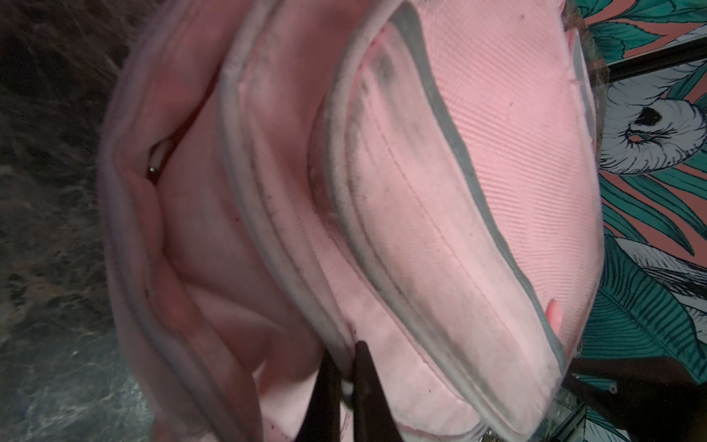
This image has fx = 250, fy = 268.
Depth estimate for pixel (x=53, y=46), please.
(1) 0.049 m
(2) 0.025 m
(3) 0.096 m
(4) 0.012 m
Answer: (3)
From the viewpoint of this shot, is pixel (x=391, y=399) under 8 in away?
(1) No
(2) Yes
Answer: (2)
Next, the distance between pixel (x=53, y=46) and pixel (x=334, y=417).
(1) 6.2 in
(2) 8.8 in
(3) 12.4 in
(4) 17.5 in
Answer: (1)
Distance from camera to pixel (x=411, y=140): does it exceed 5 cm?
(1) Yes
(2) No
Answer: (1)
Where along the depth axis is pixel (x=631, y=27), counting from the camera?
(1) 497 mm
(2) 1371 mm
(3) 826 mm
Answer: (1)
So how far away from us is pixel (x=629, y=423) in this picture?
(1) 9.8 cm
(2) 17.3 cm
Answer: (2)
